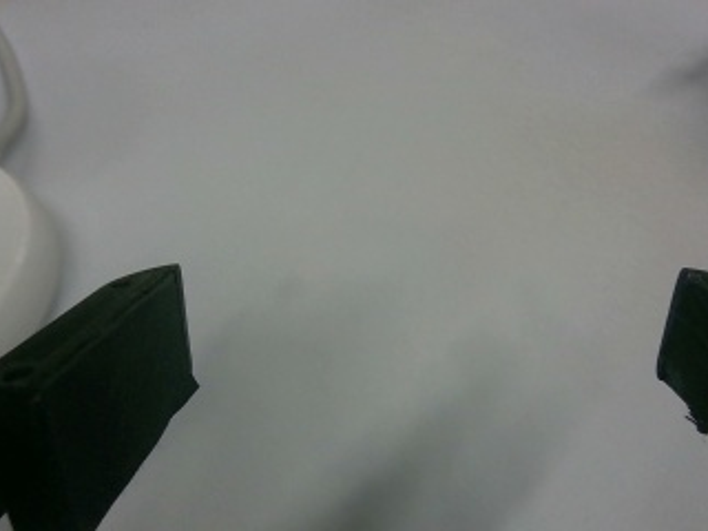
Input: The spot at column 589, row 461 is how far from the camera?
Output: 7 in
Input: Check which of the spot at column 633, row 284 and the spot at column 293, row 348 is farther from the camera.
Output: the spot at column 633, row 284
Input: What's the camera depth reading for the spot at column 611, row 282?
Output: 9 in
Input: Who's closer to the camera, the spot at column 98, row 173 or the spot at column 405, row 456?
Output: the spot at column 405, row 456
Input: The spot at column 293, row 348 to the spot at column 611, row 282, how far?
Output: 6 in
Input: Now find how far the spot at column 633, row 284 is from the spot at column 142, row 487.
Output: 9 in
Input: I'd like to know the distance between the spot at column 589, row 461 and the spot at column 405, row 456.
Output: 3 in
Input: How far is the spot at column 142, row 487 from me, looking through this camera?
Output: 6 in
